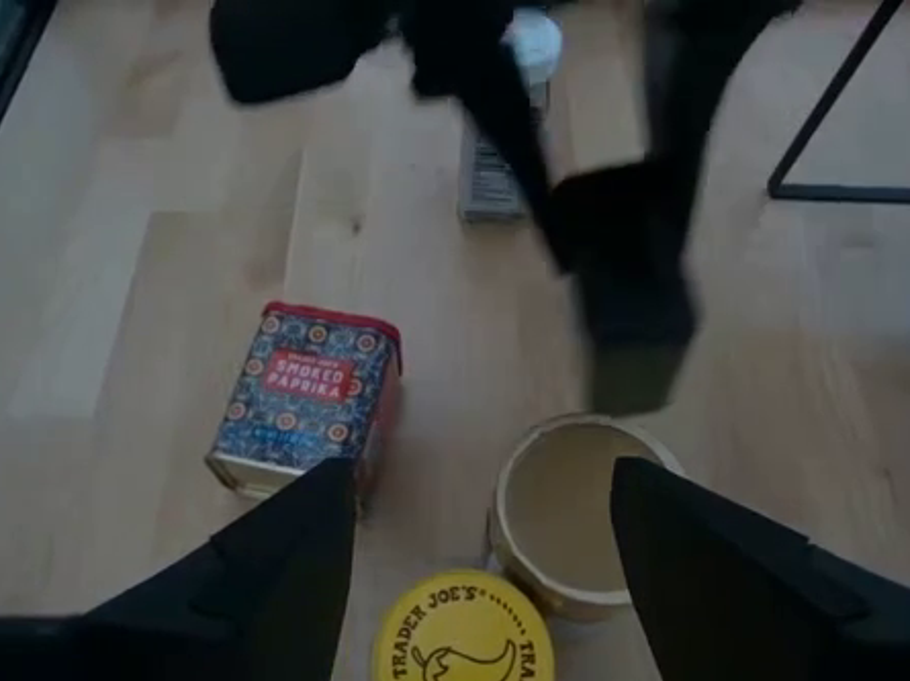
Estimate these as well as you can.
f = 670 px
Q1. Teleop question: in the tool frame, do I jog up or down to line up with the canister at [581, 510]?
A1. It's down in the gripper's frame.

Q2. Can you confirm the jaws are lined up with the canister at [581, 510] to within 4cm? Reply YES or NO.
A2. NO

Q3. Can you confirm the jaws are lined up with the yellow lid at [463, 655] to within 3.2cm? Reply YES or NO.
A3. NO

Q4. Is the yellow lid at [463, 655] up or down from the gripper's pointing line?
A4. The gripper should go down.

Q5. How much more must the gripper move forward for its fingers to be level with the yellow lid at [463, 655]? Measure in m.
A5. 0.040m more.

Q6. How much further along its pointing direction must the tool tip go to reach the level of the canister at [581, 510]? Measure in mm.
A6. 71mm in the pointing direction.

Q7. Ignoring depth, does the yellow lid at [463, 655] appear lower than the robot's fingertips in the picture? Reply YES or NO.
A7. YES.

